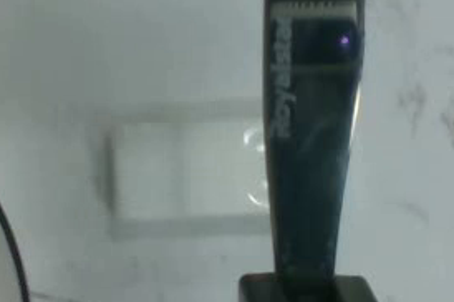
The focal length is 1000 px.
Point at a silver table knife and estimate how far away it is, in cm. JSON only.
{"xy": [312, 83], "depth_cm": 17.3}
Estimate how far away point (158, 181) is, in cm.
30.0
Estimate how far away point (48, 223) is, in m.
0.32
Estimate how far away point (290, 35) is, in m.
0.17
